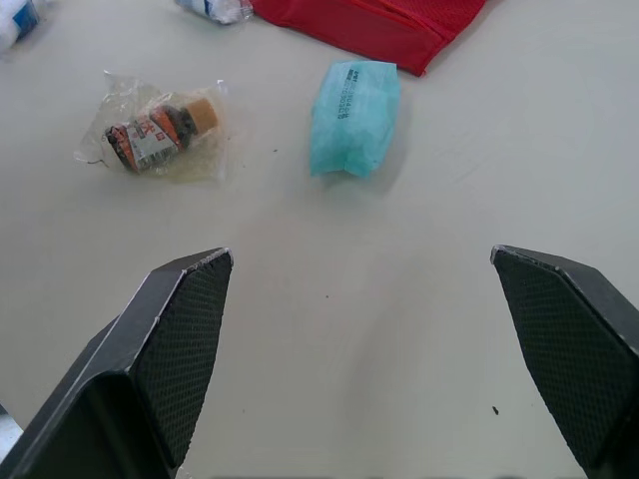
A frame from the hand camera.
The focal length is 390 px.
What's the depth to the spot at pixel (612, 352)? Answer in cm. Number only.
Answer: 6.0
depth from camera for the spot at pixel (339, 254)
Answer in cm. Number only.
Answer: 18.8
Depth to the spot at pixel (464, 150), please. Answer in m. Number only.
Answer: 0.223
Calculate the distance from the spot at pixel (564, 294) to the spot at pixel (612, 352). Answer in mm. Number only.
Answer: 14
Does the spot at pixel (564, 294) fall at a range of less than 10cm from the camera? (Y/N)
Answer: Y.
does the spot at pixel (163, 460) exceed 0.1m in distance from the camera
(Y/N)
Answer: N.
